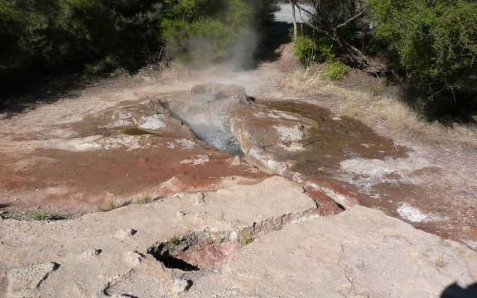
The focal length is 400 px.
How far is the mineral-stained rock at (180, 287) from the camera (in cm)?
395.1
